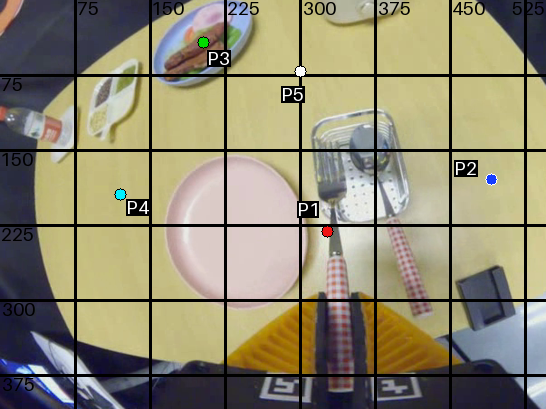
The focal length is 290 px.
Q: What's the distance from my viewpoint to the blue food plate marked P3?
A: 389 millimeters.
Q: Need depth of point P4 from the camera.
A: 463 millimeters.
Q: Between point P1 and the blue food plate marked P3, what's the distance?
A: 375 millimeters.
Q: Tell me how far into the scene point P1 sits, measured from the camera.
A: 329 millimeters.
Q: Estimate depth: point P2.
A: 262 millimeters.
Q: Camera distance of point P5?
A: 363 millimeters.
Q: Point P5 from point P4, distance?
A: 376 millimeters.
